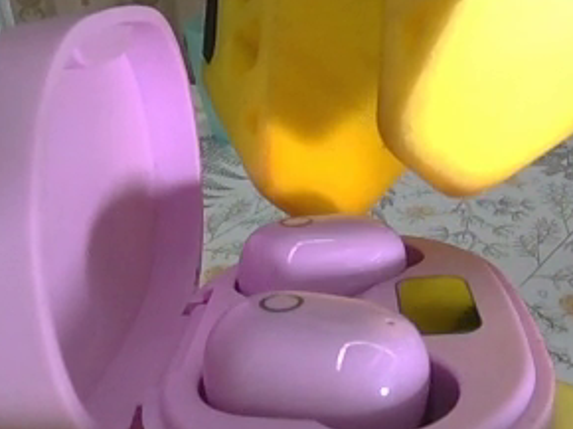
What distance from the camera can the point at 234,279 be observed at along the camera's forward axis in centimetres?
9.6

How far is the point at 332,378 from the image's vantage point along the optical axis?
0.066 m

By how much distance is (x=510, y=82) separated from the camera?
0.268ft

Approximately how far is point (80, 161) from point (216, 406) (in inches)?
1.25

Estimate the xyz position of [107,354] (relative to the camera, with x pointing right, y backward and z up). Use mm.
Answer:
(-18, -83, -14)

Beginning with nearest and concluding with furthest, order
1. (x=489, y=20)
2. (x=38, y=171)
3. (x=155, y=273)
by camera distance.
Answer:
(x=38, y=171) < (x=489, y=20) < (x=155, y=273)

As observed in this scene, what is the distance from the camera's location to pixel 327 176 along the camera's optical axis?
0.367ft

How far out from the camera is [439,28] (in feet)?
0.259

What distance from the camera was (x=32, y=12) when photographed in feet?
2.763

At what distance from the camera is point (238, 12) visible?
0.124m

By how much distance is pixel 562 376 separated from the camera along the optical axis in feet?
1.176

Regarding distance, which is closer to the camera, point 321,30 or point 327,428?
point 327,428

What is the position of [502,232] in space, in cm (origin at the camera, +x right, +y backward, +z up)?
(13.5, -47.3, -1.1)

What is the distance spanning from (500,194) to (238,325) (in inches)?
18.35

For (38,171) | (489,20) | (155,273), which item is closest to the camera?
(38,171)

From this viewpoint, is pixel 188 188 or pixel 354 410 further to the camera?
pixel 188 188

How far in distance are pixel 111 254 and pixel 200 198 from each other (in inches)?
0.82

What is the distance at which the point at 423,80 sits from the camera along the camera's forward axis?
8.1cm

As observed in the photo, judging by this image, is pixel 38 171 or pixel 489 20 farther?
pixel 489 20

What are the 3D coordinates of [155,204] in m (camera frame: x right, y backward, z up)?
(-0.017, -0.104, 0.001)

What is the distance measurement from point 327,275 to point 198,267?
0.82 inches
